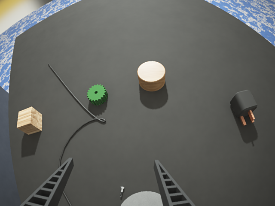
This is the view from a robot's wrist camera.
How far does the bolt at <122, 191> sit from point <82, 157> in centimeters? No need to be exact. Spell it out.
Nine centimetres.

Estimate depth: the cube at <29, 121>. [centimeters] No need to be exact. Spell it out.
Twenty-six centimetres.

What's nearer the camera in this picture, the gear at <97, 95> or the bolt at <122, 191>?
The bolt.

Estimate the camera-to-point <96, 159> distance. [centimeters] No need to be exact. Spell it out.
Twenty-six centimetres.

